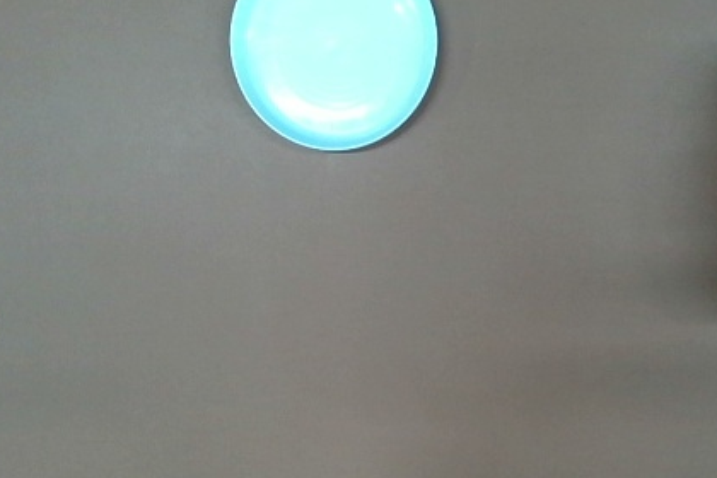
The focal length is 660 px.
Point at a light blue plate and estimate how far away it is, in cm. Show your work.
Location: (333, 34)
Edge pixels: (231, 40), (436, 40)
Apparent size = 436 - 231 = 205 px
Real size ≈ 18.3 cm
Depth = focal length * real size / apparent size = 660 * 18.3 / 205 = 58.9 cm
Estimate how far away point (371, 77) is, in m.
0.599
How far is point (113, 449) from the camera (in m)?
0.685
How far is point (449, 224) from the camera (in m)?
0.627
